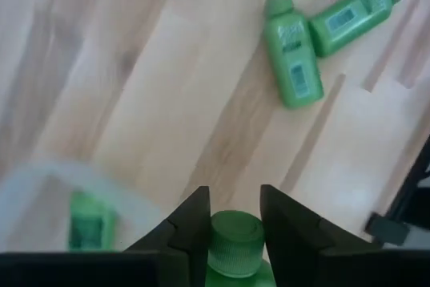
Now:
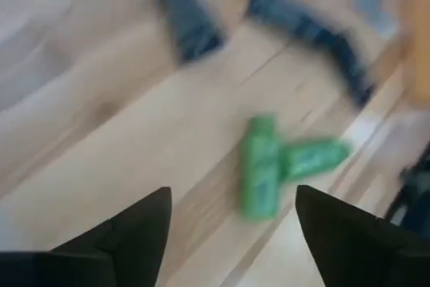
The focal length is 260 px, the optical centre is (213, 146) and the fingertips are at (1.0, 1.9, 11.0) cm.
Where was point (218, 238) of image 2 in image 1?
[272, 132]
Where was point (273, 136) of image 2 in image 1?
[294, 12]
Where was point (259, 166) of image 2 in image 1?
[287, 50]
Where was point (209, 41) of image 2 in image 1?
out of view
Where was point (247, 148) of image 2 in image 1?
[270, 37]
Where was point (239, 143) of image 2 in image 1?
[262, 35]
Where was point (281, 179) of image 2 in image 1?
[318, 55]
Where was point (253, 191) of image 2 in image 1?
[289, 78]
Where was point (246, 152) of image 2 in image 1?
[270, 42]
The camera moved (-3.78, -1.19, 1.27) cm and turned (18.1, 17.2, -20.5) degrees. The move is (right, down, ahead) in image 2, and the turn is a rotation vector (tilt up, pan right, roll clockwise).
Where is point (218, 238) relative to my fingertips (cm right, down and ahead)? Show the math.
Match in image 1: (272, 132)
Lens distortion: small
Without the rotation = (272, 132) rotated by (-18.1, -17.2, 20.5) degrees = (181, 222)
Parallax in x = 181 − 218 = -37 px
Pixels from centre = 181 − 213 = -32 px
Depth = (focal length × move right − pixels from centre × move ahead) / parallax = (260 × (-3.78) − (-32) × 1.27) / (-37) = (-982.8 − (-40.64)) / (-37) = -942.16 / (-37) = 25.5 cm
Right of the camera = (x − centre x) × depth / focal length = (218 − 213) × 25.5 / 260 = 0.5 cm
Down from the camera = (y − centre y) × depth / focal length = (238 − 146) × 25.5 / 260 = 9.0 cm
From the fingertips = (right, down, depth) − fingertips = (0.5, 9.0, 25.5) − (1.0, 1.9, 11.0) = (-0.5, 7.1, 14.5) cm
Would closing now pinch that exact spot? no
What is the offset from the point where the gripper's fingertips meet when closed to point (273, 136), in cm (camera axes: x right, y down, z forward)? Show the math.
Match in image 1: (294, 12)
Lens distortion: small
Without the rotation = (294, 12) rotated by (-18.1, -17.2, 20.5) degrees = (233, 126)
Parallax in x = 233 − 273 = -40 px
Pixels from centre = 233 − 213 = 20 px
Depth = (focal length × move right − pixels from centre × move ahead) / parallax = (260 × (-3.78) − 20 × 1.27) / (-40) = (-982.8 − 25.4) / (-40) = -1008.2 / (-40) = 25.2 cm
Right of the camera = (x − centre x) × depth / focal length = (273 − 213) × 25.2 / 260 = 5.8 cm
Down from the camera = (y − centre y) × depth / focal length = (136 − 146) × 25.2 / 260 = -1.0 cm
From the fingertips = (right, down, depth) − fingertips = (5.8, -1.0, 25.2) − (1.0, 1.9, 11.0) = (4.8, -2.9, 14.2) cm
Would closing now pinch that exact spot? no
